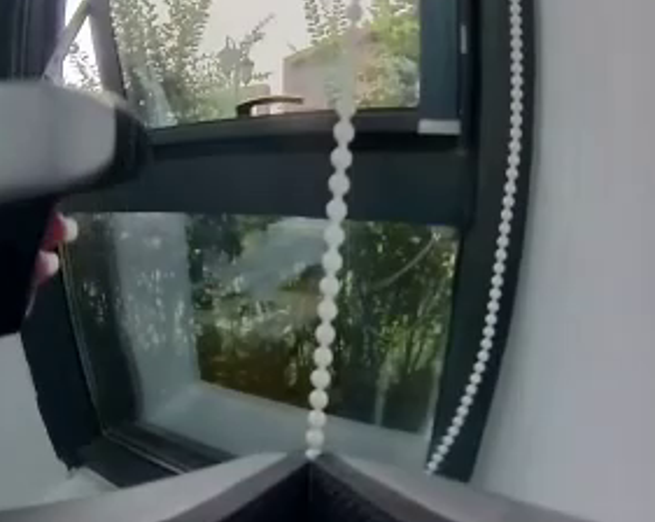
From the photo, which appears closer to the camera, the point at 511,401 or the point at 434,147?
the point at 511,401

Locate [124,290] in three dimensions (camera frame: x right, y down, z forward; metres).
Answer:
(-0.462, 0.063, 0.730)

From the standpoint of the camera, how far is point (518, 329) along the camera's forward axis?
0.732ft

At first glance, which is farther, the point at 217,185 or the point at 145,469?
the point at 145,469

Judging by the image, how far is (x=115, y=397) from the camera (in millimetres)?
749

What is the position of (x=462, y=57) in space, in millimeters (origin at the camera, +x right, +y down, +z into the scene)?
(106, -160, 246)

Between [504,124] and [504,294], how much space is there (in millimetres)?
117

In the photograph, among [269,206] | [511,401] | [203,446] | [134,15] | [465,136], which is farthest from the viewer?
[203,446]

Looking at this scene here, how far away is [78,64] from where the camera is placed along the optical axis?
57.9cm

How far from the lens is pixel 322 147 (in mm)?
310

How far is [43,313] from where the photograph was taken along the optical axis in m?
0.589

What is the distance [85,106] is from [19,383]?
0.779m

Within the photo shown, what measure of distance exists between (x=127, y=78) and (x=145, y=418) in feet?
2.622

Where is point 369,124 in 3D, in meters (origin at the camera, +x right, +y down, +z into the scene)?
(0.035, -0.113, 0.280)

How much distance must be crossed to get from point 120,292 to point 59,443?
380 mm

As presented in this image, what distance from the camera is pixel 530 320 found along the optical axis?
8.10 inches

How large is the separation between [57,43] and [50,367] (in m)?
0.658

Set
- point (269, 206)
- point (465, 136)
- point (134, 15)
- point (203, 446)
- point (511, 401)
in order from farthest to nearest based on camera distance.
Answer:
1. point (203, 446)
2. point (134, 15)
3. point (269, 206)
4. point (465, 136)
5. point (511, 401)

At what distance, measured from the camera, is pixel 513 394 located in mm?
216

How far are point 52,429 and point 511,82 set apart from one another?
3.143 ft

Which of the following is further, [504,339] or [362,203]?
[362,203]

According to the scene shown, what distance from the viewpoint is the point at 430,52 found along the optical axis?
25.0cm

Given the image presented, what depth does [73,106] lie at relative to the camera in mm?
68
